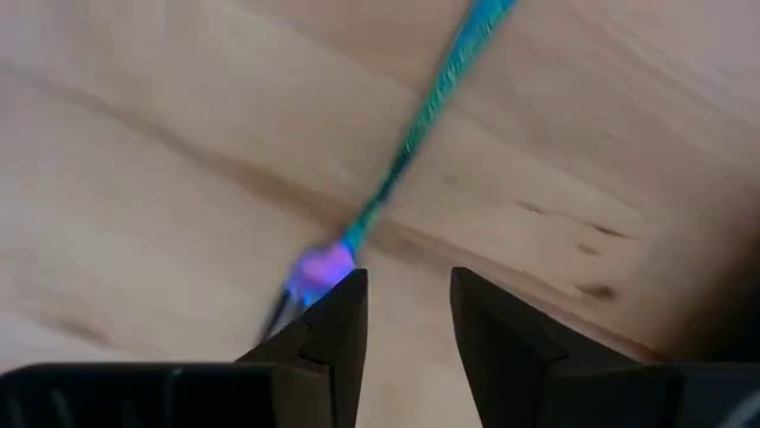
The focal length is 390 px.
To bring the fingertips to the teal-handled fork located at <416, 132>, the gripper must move 3 mm right, 37 mm up and 33 mm forward.
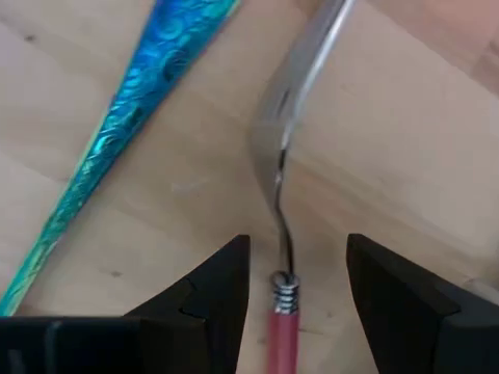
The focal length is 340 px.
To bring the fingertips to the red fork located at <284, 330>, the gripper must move 6 mm left, 27 mm down and 8 mm back.
